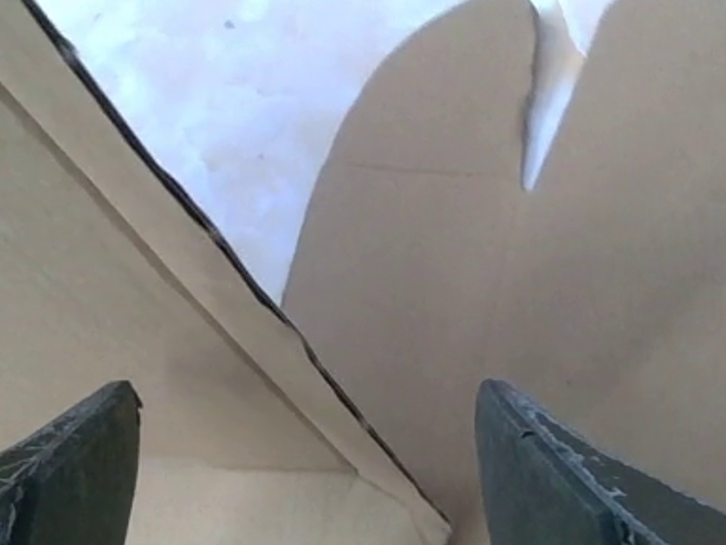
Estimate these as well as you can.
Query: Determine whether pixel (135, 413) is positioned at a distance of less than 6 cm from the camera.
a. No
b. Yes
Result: a
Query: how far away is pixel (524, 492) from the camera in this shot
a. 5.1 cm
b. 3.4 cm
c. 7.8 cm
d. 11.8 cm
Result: d
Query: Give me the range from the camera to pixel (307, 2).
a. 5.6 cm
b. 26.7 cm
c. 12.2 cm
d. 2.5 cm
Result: b
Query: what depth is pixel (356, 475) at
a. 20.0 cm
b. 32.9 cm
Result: a
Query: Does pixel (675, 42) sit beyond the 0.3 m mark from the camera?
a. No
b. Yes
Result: a
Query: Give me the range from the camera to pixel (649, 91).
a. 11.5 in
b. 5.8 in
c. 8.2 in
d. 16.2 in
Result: c
